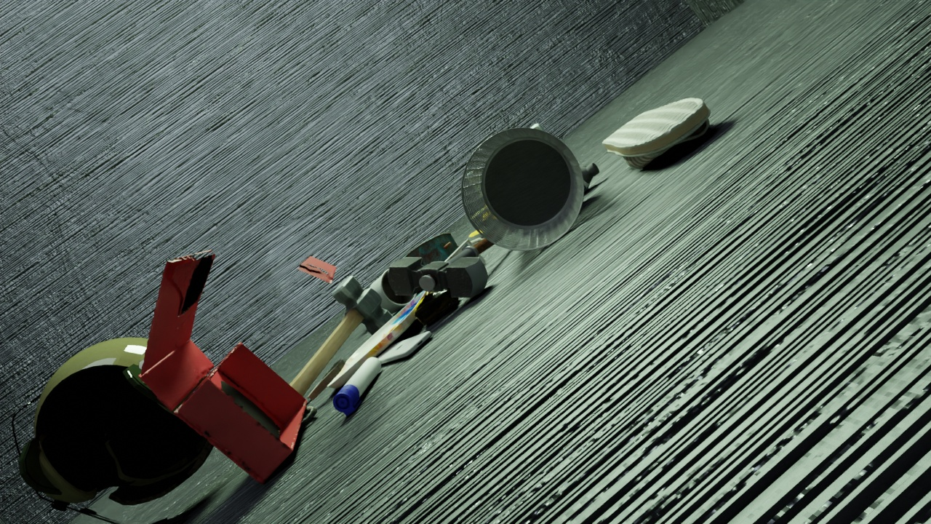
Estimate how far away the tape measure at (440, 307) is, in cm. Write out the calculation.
Opposite edges: (420, 322), (457, 297)
Real size across the line of sight ≈ 6.4 cm
Size in pixels = sqrt((457 - 420)^2 + (322 - 297)^2) = 45 px
Focal length ≈ 670 px
Depth = focal length * real size / size in pixels = 670 * 6.4 / 45 = 95.3 cm
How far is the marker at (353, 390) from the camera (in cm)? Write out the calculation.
Opposite edges: (380, 361), (337, 410)
Real size across the line of sight ≈ 8.1 cm
Size in pixels = sqrt((380 - 337)^2 + (410 - 361)^2) = 65 px
Depth = focal length * real size / size in pixels = 670 * 8.1 / 65 = 83.5 cm
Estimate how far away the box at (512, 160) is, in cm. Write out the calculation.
Opposite edges: (462, 176), (553, 176)
Real size across the line of sight ≈ 19.7 cm
Size in pixels = 553 - 462 = 91 px
Depth = focal length * real size / size in pixels = 670 * 19.7 / 91 = 145.0 cm
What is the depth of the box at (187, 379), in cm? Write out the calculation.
Opposite edges: (165, 263), (289, 455)
Real size across the line of sight ≈ 28.2 cm
Size in pixels = sqrt((289 - 165)^2 + (455 - 263)^2) = 229 px
Depth = focal length * real size / size in pixels = 670 * 28.2 / 229 = 82.5 cm
